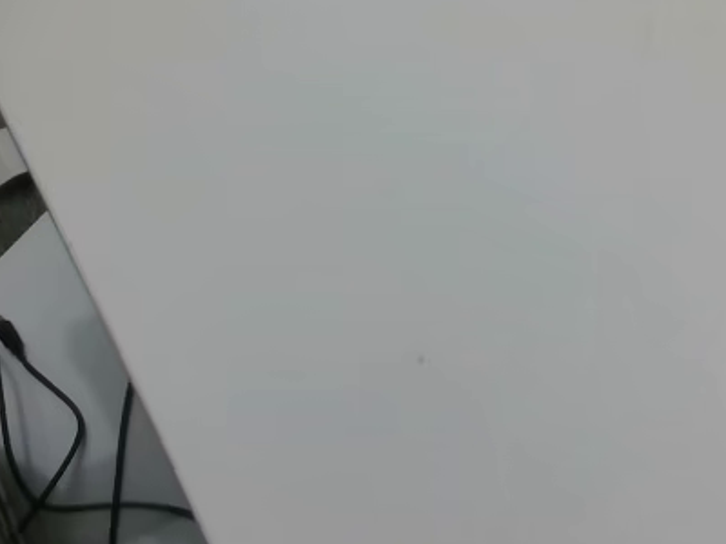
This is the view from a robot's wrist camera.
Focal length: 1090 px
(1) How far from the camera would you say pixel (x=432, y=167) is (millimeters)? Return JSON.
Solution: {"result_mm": 404}
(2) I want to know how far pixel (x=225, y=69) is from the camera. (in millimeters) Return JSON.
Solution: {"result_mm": 418}
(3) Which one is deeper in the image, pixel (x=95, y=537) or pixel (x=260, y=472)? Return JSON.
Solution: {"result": "pixel (x=95, y=537)"}
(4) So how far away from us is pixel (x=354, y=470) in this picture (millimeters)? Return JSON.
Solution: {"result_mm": 358}
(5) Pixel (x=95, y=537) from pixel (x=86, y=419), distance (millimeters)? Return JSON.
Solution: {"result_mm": 96}
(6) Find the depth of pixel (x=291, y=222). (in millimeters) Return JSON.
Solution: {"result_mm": 394}
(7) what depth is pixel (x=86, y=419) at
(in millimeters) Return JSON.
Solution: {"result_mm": 902}
